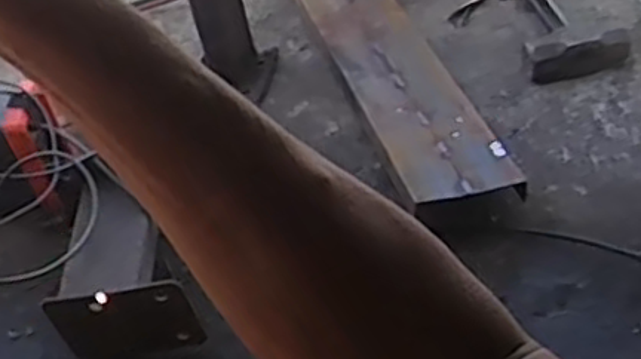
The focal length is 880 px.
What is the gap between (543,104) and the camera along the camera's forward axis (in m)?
1.27

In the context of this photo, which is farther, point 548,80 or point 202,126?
point 548,80

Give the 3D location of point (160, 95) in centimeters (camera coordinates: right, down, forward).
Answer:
(-5.1, -2.7, 28.6)

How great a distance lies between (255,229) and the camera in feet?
1.02

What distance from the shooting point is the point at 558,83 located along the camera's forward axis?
1290mm

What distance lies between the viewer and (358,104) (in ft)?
4.19

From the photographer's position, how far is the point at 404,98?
4.115 ft

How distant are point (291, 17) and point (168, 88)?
1289 millimetres

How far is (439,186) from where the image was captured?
110.0 centimetres

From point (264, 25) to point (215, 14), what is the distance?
0.726ft

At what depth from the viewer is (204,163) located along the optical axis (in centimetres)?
29.8

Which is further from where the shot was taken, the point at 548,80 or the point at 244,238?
the point at 548,80

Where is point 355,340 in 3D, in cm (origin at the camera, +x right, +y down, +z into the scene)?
(1.3, 6.1, 33.1)

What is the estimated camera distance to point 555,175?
3.795ft

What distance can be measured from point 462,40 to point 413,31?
0.264 ft

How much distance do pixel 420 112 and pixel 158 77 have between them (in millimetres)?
958

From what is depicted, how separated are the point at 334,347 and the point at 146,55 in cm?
12.9

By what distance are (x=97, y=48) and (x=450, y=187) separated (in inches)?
33.43

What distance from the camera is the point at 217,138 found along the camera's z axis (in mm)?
296

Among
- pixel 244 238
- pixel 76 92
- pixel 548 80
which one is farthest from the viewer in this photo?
pixel 548 80

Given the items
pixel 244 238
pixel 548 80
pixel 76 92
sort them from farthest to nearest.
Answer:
1. pixel 548 80
2. pixel 244 238
3. pixel 76 92

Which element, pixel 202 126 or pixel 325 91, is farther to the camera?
pixel 325 91

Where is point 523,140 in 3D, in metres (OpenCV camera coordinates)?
(0.282, -0.055, 1.220)
